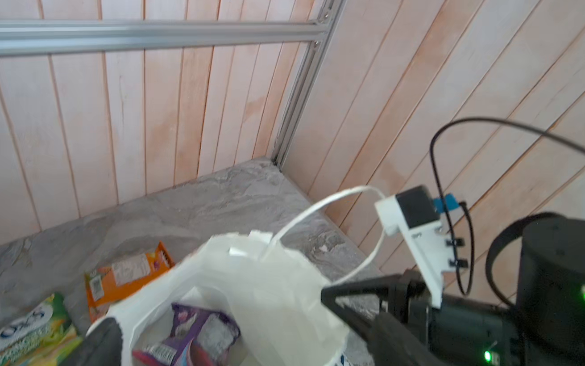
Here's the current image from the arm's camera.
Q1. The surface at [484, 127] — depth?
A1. That's 58.5 centimeters.

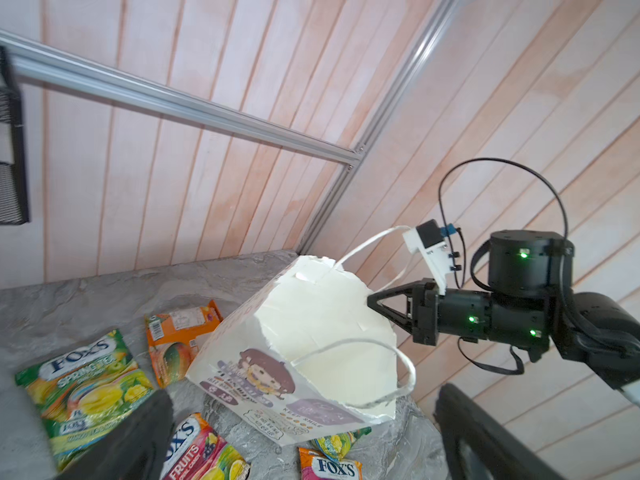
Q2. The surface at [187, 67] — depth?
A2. That's 42.0 centimeters.

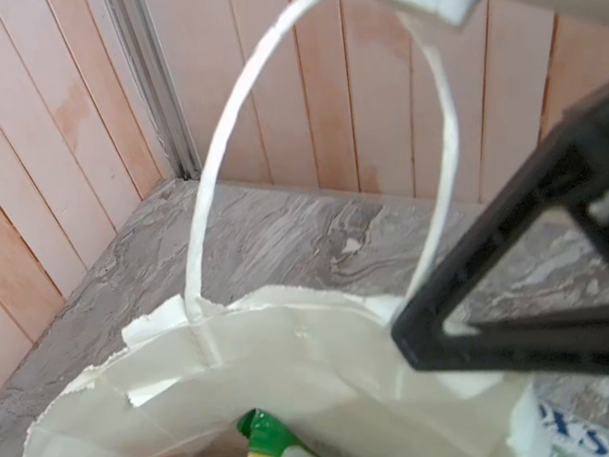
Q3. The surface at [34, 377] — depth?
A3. That's 50.7 centimeters.

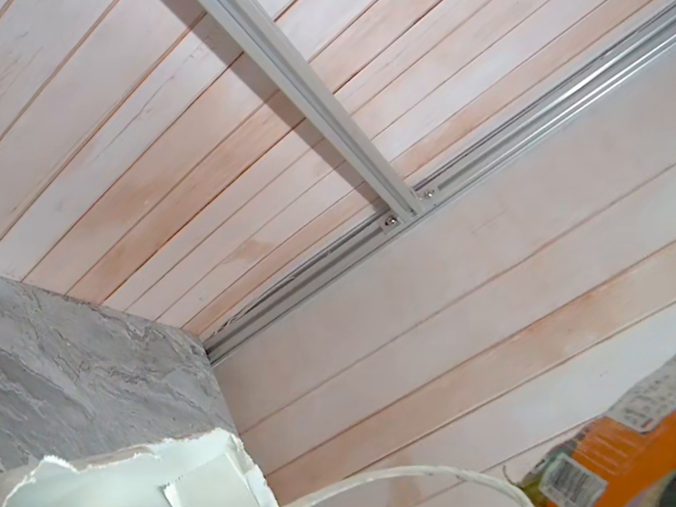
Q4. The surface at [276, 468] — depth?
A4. That's 91.7 centimeters.

